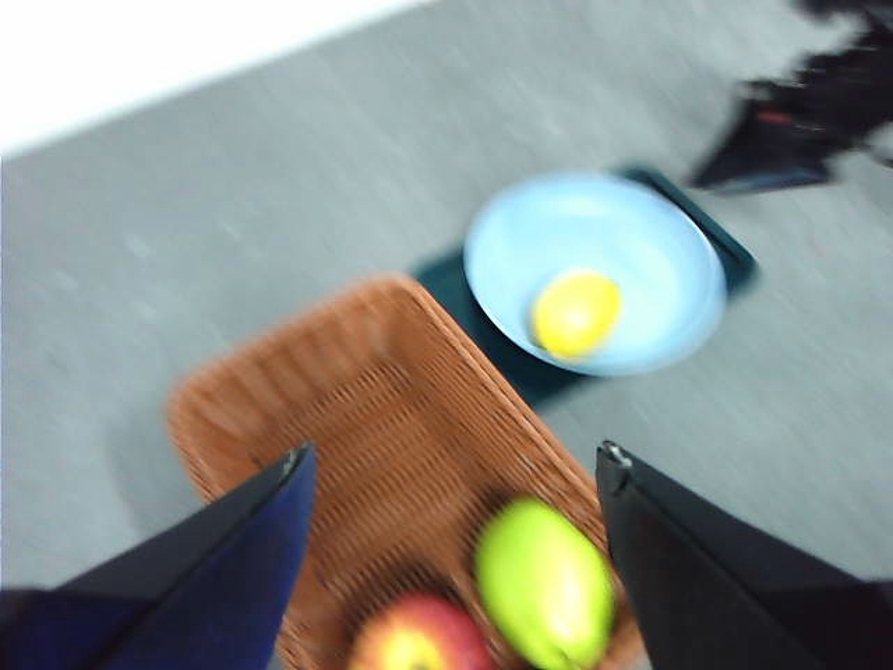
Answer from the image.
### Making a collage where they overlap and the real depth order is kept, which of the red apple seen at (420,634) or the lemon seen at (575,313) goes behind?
The lemon

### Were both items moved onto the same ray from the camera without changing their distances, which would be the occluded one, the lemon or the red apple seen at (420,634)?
The lemon

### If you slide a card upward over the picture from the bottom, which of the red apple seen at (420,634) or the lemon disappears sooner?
The red apple

